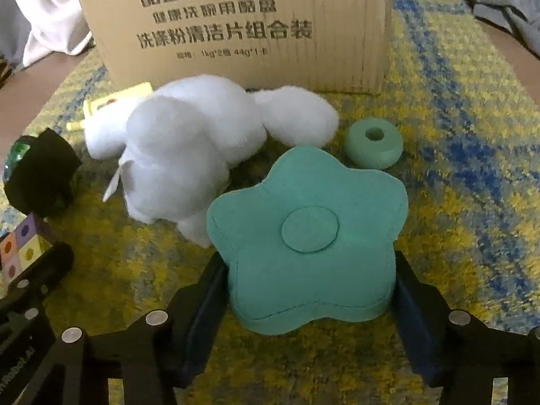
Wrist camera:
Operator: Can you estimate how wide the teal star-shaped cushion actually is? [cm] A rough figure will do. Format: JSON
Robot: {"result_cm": 7}
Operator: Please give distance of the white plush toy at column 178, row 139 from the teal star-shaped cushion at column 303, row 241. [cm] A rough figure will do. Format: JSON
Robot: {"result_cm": 7}
